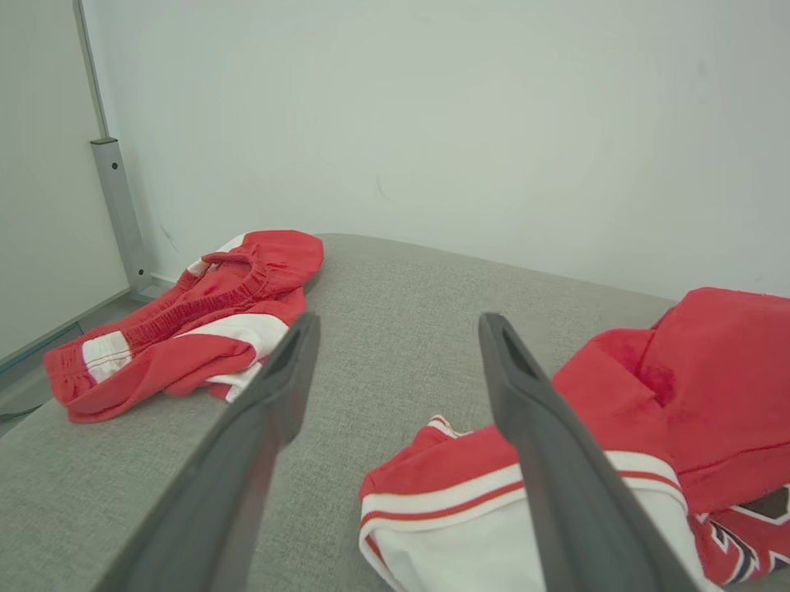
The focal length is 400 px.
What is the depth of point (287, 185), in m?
0.672
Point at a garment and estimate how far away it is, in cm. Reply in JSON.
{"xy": [194, 342], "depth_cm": 23.9}
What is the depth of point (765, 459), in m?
0.187
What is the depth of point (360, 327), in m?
0.313
